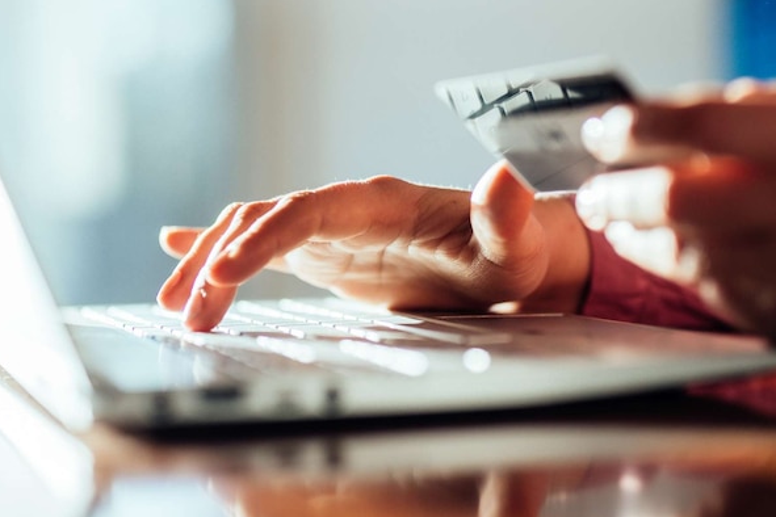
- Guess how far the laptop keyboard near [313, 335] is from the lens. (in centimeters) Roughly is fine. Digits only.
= 72
